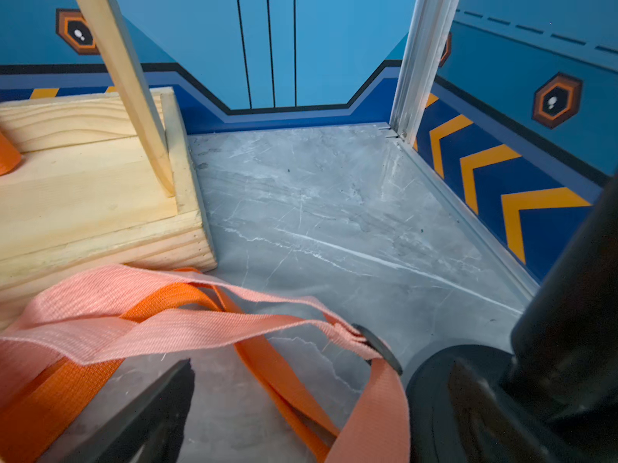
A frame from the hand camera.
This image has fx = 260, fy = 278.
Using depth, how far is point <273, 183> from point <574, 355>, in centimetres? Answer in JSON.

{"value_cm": 28.2}

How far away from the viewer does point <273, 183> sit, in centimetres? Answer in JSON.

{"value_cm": 31.4}

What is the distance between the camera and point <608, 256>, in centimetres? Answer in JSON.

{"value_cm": 6.5}

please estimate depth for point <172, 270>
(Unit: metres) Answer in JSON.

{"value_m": 0.208}

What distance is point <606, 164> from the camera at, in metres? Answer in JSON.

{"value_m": 0.212}

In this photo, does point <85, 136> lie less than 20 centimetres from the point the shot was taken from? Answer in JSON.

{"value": false}

